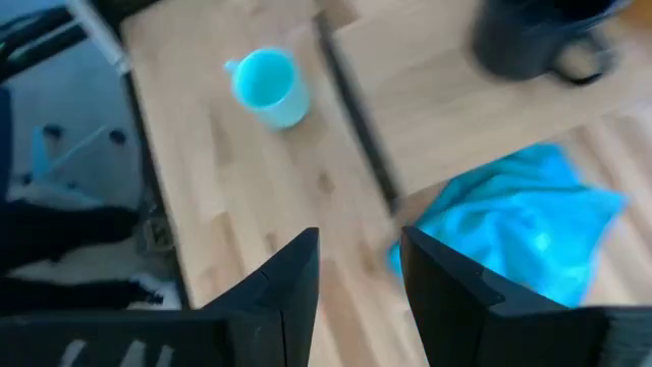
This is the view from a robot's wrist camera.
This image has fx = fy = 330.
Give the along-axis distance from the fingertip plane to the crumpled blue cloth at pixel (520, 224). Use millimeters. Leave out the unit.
260
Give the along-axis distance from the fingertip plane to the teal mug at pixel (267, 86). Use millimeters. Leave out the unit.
407
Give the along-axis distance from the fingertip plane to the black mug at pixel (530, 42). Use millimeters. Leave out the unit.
180
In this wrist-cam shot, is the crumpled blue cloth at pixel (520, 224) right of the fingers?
yes
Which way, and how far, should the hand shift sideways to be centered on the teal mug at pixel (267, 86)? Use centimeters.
left: 10.5
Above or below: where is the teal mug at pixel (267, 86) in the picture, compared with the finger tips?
above
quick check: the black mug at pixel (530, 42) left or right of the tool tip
right
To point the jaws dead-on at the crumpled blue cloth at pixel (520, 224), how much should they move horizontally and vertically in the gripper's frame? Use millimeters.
right: 216; down: 130
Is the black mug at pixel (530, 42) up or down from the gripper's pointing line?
up
